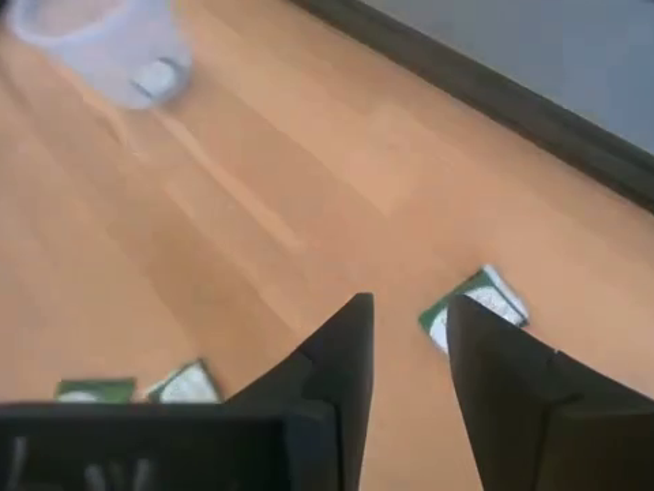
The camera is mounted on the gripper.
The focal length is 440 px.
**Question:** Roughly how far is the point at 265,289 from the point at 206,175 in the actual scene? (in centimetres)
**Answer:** 11 cm

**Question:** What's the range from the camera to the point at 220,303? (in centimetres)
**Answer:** 29 cm

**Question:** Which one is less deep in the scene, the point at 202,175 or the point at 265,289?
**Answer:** the point at 265,289

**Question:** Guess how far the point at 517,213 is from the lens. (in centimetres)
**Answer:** 26 cm

